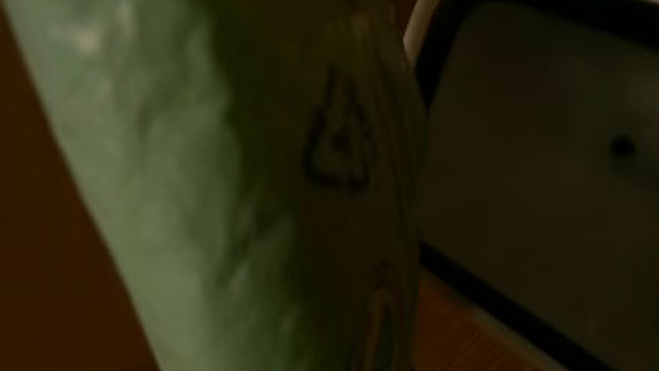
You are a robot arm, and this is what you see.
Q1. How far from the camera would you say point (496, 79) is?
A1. About 10.6 cm.

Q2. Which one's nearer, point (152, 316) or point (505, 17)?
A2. Point (152, 316).

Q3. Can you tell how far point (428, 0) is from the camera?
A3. About 10.8 cm.

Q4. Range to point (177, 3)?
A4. About 4.6 cm.

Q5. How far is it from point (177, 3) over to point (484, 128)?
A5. About 8.2 cm.

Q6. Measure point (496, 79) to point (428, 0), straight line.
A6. About 2.3 cm.

